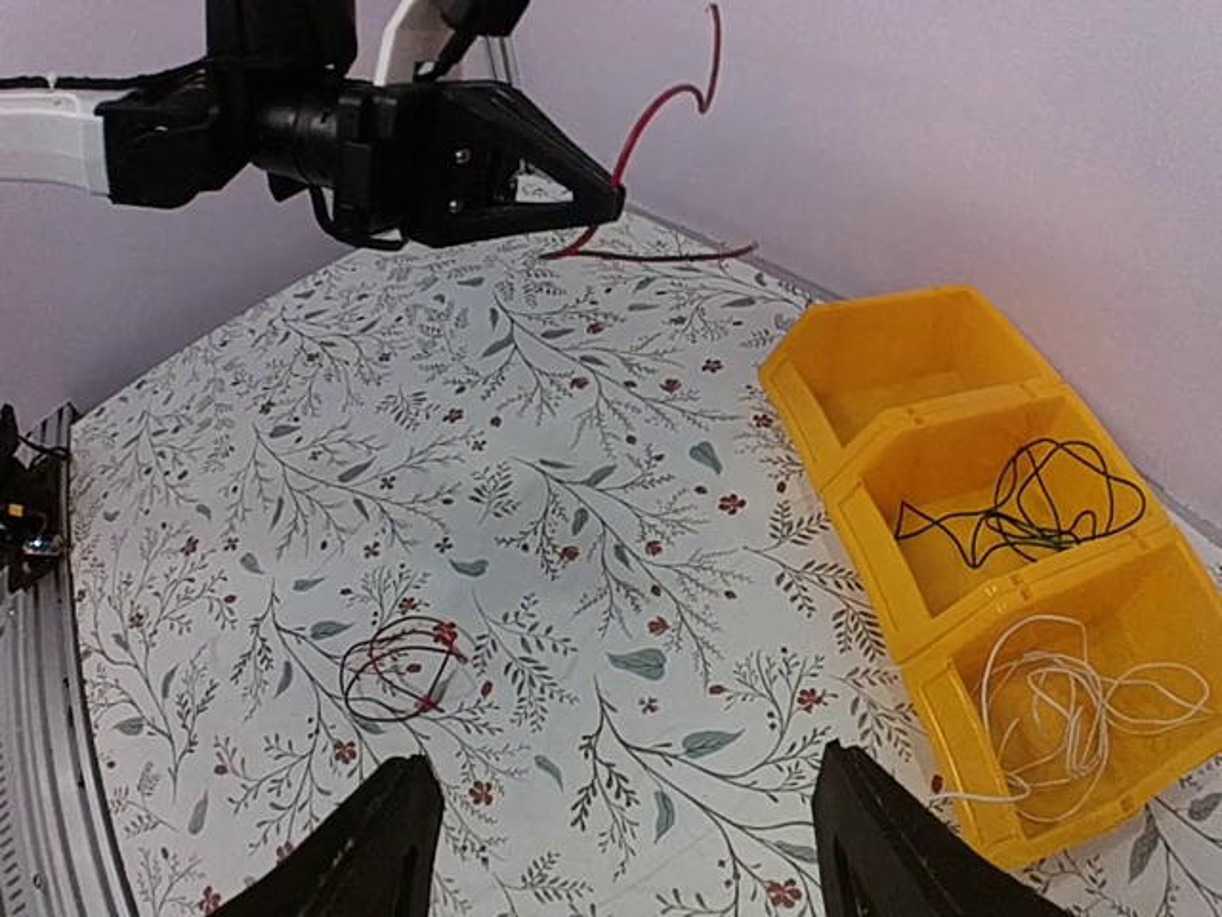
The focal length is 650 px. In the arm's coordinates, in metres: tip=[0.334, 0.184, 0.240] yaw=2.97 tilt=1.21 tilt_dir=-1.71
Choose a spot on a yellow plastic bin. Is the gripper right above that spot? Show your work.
Yellow plastic bin: pixel (867, 358)
Spot straight below the gripper: (671, 902)
Error right in the picture ~ 0.173 m
Error up in the picture ~ 0.341 m
Picture right, in the arm's axes = (cos(yaw), sin(yaw)) = (cos(2.97), sin(2.97)) = (-0.985, 0.171)
Picture up, in the arm's axes = (-sin(yaw), cos(yaw)) = (-0.171, -0.985)
Move = error right * picture right + error up * picture up = 0.173 * (-0.985, 0.171) + 0.341 * (-0.171, -0.985) = (-0.229, -0.306) m
Goal = tip + move = (0.334, 0.184) + (-0.229, -0.306) = (0.105, -0.122) m
Length of the move = sqrt((-0.229)**2 + (-0.306)**2) = 0.382 m
Lined up (within 0.02 m)? 0.382 >= 0.02, so no
